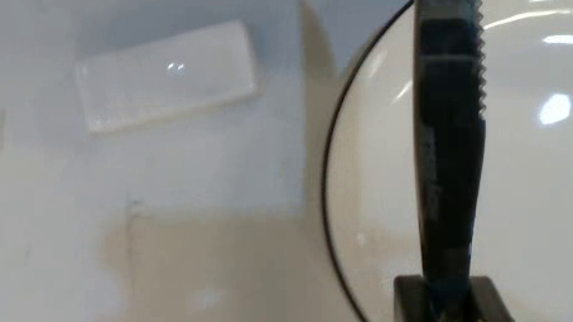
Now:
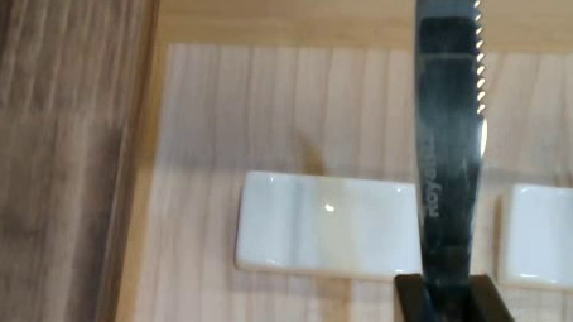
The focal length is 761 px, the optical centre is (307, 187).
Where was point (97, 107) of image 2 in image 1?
out of view
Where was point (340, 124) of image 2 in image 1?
out of view
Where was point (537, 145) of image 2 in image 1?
out of view
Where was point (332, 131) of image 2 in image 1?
out of view
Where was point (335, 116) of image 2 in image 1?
out of view
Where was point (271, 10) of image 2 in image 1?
out of view
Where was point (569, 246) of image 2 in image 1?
out of view
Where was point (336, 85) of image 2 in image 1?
out of view
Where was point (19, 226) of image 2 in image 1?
out of view
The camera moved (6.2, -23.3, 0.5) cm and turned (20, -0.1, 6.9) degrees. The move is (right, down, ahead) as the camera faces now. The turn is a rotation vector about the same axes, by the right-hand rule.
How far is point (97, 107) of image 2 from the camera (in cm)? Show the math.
Same point in image 1: out of view, so can't triangulate
Depth ≈ 26.7 cm
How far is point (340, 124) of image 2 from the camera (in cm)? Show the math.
Same point in image 1: out of view, so can't triangulate
Depth ≈ 37.3 cm
